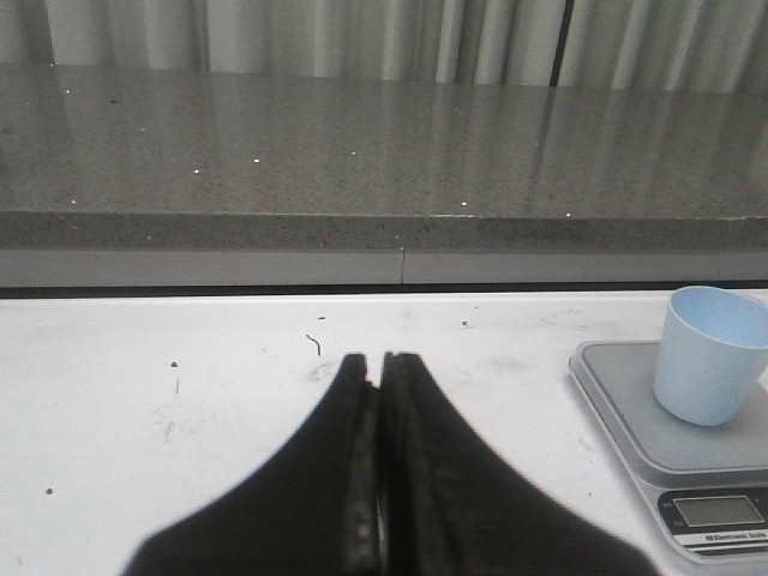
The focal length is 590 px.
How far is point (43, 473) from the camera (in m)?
0.409
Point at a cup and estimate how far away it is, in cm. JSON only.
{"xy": [713, 348], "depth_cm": 39.5}
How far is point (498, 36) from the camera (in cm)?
102.0
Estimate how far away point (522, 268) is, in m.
0.649
